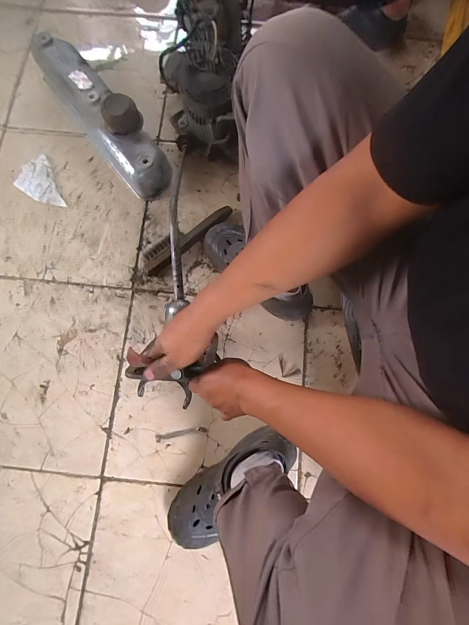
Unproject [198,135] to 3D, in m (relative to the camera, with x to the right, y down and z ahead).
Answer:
(-0.085, -0.417, 0.685)

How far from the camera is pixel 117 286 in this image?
674 mm

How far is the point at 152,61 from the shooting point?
766 millimetres

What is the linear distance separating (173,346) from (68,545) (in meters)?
0.525

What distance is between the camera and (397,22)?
73.5 centimetres

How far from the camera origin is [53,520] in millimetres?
583

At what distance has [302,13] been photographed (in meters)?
0.262

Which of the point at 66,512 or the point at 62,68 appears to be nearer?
the point at 66,512

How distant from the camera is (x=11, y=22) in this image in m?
0.848

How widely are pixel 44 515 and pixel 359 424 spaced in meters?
0.668

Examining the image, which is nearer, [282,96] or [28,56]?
[282,96]

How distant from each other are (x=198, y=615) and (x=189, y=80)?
3.426ft

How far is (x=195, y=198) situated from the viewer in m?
0.712

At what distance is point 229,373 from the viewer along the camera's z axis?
14.72 inches

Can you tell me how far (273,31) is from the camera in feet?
0.846

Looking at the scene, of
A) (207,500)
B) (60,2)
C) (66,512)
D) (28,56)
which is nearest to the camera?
(207,500)

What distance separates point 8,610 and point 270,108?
36.46 inches

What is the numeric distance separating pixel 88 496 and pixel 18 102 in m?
0.981

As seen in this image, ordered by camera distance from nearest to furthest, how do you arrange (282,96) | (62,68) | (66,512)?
(282,96)
(66,512)
(62,68)

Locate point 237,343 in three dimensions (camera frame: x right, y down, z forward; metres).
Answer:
(0.006, 0.070, 0.655)

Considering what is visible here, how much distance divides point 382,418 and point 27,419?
2.269 ft

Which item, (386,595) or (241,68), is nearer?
(386,595)

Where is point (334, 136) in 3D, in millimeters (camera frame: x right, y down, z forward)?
(97, -171, 283)
